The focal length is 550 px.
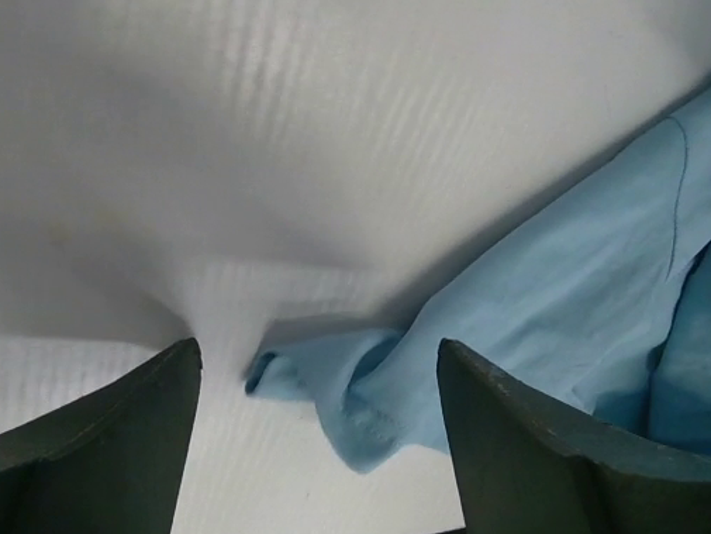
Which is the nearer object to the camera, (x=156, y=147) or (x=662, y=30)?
(x=156, y=147)

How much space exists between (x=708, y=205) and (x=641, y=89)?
67 millimetres

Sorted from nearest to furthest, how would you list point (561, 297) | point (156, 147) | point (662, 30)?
point (156, 147) < point (662, 30) < point (561, 297)

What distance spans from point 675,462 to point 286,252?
9.9cm

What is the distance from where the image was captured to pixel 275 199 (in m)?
0.14

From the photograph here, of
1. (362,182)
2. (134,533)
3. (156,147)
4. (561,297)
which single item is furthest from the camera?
(561,297)

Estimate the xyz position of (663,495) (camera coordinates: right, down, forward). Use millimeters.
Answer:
(28, 21, 51)

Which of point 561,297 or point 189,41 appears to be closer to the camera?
point 189,41

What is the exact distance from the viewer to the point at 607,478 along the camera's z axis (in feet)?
0.20

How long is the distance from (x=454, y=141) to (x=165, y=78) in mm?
79

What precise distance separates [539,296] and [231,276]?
0.11 metres

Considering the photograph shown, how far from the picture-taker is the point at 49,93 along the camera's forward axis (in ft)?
0.33

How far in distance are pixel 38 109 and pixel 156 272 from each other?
0.04 meters

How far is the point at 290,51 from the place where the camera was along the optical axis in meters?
0.12

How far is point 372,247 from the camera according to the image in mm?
159

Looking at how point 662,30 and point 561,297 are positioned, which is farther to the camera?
point 561,297

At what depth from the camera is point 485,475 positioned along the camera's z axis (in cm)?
10.6

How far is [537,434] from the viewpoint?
0.08m

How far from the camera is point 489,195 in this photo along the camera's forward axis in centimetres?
17.1

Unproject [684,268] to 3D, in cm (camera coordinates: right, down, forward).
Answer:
(14.1, 0.1, 24.3)

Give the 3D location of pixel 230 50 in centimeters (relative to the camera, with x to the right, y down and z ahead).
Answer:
(-2.6, -4.5, 11.4)

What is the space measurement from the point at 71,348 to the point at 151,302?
0.02 metres

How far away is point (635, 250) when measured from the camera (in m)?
0.21
